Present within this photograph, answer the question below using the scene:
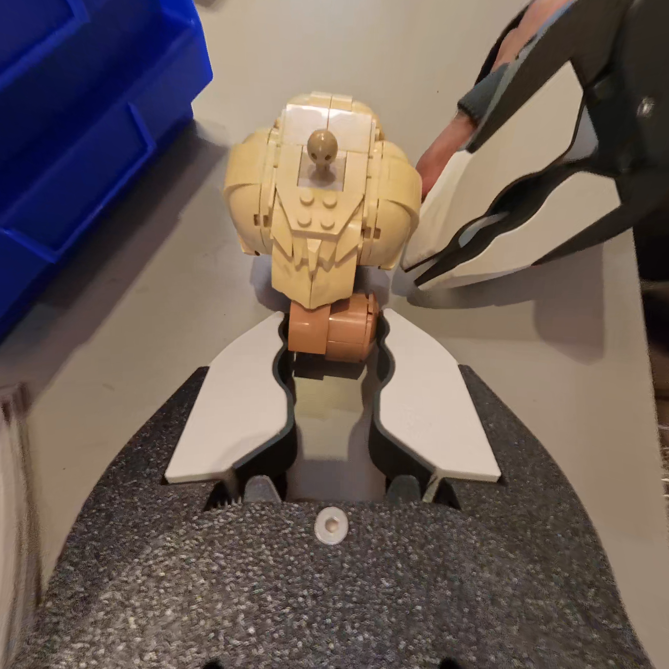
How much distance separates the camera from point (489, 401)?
0.08 metres

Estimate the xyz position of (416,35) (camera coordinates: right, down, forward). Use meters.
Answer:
(0.071, -0.257, 0.242)

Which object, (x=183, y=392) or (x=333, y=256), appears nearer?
(x=183, y=392)

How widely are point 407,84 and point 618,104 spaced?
0.544 ft

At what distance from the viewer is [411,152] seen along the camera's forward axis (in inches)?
8.01

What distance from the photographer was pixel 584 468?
0.500ft

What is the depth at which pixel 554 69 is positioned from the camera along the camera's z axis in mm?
102

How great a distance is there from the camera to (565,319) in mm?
178

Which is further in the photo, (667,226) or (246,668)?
(667,226)

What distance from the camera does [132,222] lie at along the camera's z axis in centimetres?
16.4

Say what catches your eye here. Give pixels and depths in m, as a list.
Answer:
- grey table (127, 344): 0.145 m
- tan domed lego model (322, 202): 0.098 m

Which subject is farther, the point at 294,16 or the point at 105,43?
the point at 294,16

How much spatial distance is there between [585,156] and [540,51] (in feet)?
0.19

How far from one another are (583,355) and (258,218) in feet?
0.66

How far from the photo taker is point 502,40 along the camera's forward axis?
0.502 ft

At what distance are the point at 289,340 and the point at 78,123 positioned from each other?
12.7cm

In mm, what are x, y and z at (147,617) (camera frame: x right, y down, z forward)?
(-27, 40, 40)

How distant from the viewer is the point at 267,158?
101mm
